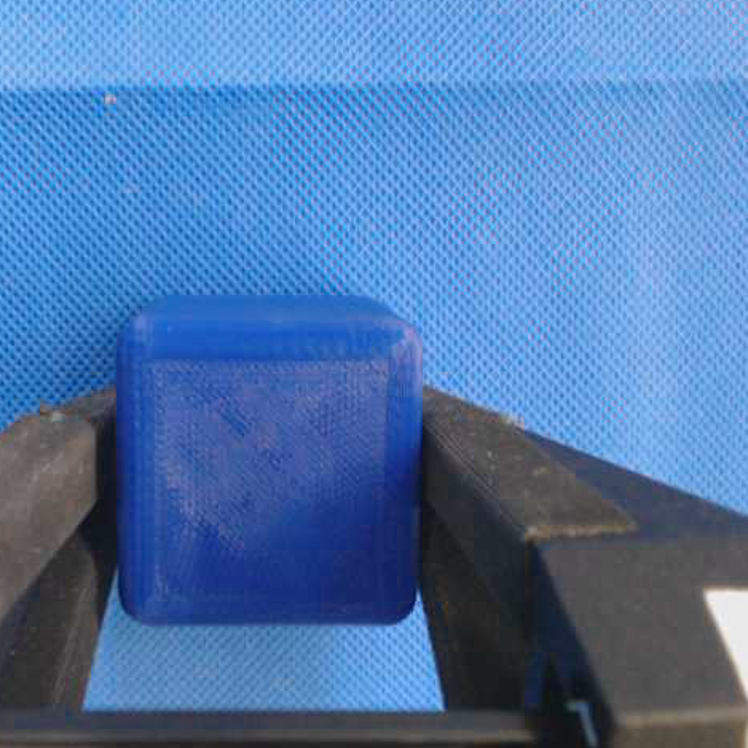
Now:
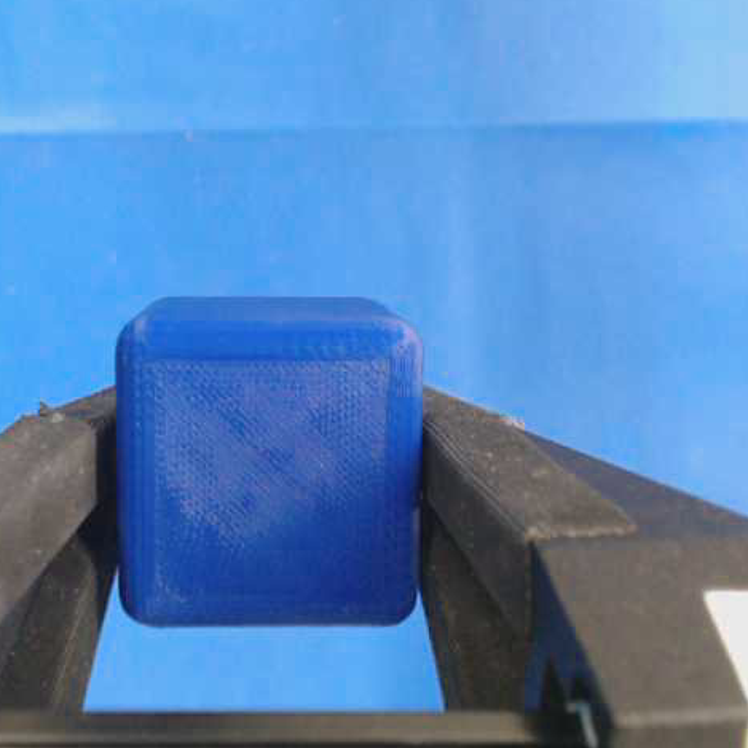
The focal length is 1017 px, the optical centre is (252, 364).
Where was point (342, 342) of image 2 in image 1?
moved
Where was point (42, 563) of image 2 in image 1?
on the gripper
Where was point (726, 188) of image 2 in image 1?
out of view
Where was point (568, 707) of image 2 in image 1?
on the gripper
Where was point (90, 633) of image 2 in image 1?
on the gripper
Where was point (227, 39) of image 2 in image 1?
out of view
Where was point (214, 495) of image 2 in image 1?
moved
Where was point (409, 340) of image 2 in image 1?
moved
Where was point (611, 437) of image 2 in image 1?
out of view
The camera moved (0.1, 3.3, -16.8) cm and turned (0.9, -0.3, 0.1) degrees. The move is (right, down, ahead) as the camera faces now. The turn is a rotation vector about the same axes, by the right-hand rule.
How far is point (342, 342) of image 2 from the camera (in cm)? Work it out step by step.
Same point in image 1: it moved, so can't triangulate
Depth ~ 12.5 cm
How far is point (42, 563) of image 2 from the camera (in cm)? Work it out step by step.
Same point in image 1: it moves with the camera, so can't triangulate
Depth ~ 11.3 cm
